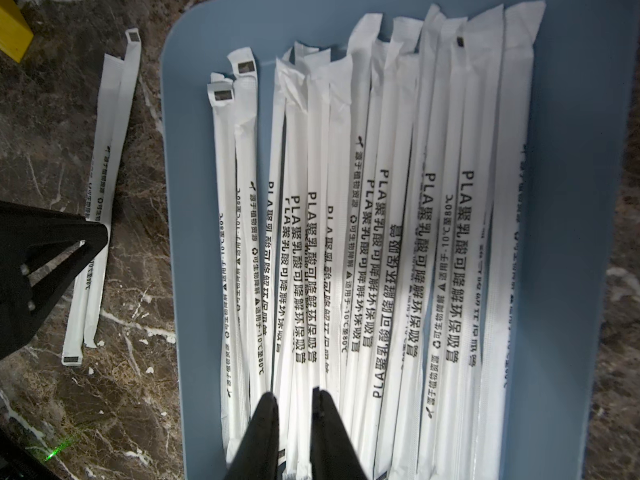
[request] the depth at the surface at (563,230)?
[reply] About 127 mm
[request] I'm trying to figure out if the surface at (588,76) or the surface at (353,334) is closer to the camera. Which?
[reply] The surface at (588,76)
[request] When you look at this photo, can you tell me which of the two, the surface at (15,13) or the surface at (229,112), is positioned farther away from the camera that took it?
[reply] The surface at (15,13)
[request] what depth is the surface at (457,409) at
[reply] About 153 mm
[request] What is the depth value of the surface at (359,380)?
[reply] About 160 mm
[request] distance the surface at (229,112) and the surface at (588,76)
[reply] About 162 mm
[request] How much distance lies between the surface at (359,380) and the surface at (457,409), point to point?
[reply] About 52 mm
